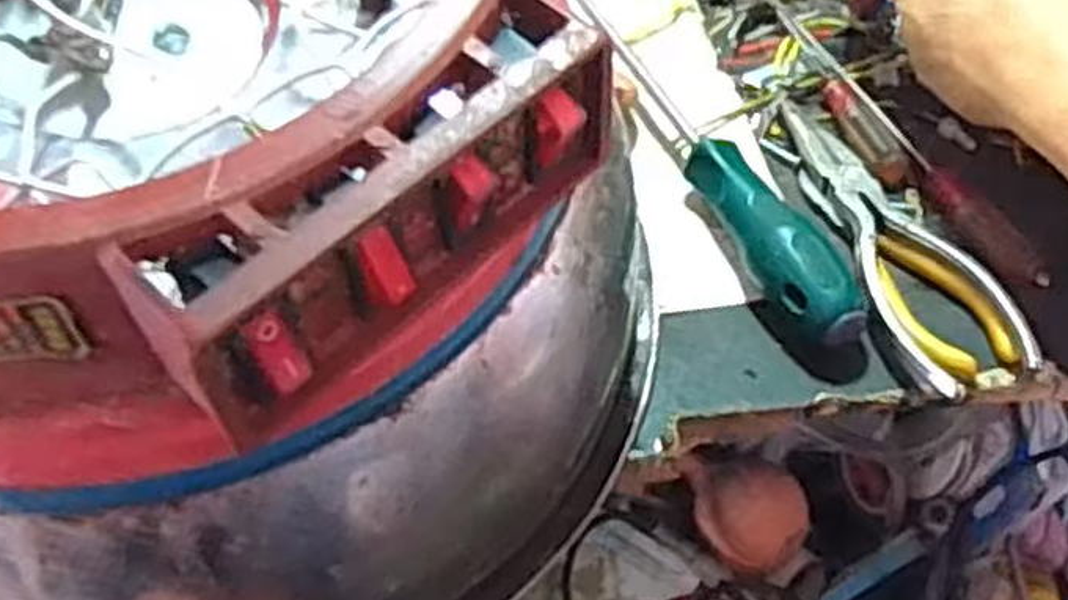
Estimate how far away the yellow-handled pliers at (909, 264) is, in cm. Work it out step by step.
Edge pixels: (785, 98), (962, 399)
Physical span across the line of sight ≈ 13.3 cm
Apparent span = √((962 − 785)² + (399 − 98)²) = 349 px
Focal length ≈ 1130 px
Depth = focal length × physical span / apparent span = 1130 × 13.3 / 349 = 43.1 cm
